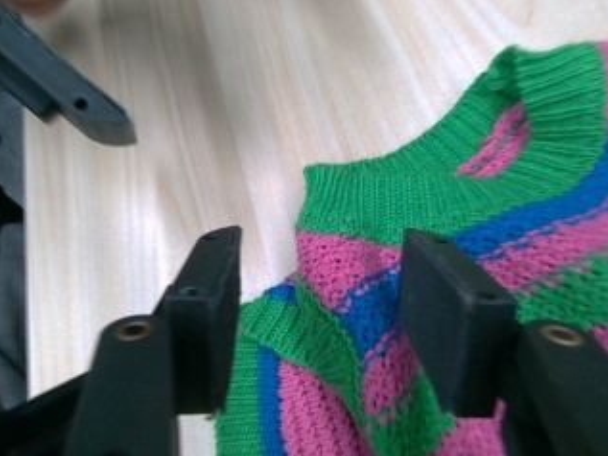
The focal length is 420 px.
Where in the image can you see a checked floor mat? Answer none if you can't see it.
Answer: none
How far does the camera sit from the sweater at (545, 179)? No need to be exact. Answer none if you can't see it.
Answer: 145 millimeters
